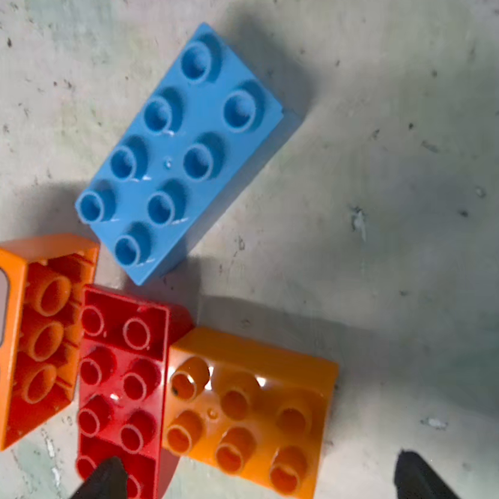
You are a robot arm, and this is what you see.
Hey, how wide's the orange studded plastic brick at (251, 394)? 4.5 cm
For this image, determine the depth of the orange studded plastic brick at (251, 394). 11.3 cm
